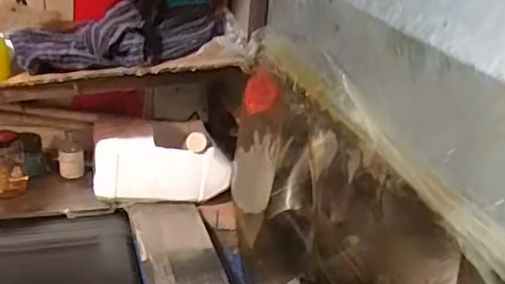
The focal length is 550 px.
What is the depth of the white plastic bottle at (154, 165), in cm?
106.8
